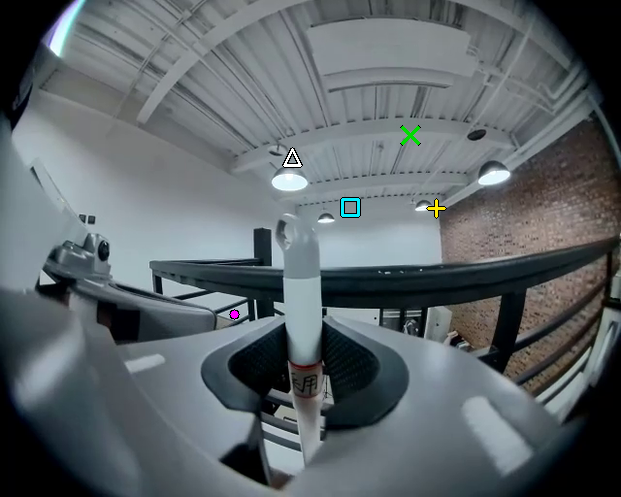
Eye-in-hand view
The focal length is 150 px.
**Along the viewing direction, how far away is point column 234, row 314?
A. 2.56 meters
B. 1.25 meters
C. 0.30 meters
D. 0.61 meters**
A. 2.56 meters

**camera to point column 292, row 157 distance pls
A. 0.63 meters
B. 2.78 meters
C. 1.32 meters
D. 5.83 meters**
B. 2.78 meters

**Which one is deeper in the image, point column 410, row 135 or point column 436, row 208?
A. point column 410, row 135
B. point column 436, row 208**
B. point column 436, row 208

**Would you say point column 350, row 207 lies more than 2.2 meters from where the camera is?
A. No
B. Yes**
B. Yes

